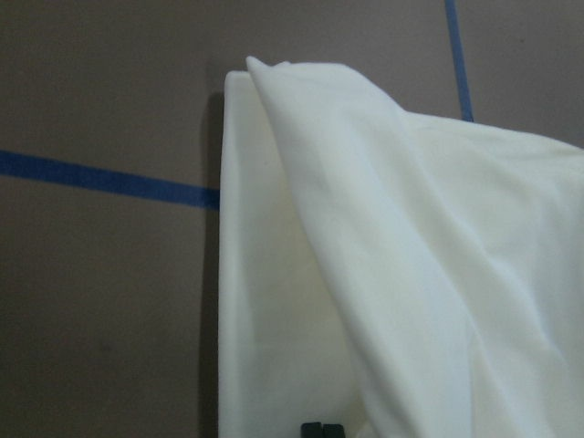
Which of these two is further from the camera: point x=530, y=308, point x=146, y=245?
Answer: Point x=530, y=308.
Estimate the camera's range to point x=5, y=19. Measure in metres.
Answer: 0.178 m from the camera.
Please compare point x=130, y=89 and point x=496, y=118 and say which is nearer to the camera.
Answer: That would be point x=130, y=89.
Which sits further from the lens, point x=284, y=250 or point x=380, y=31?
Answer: Point x=380, y=31 is farther.
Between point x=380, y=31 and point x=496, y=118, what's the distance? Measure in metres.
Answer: Approximately 0.100 m.
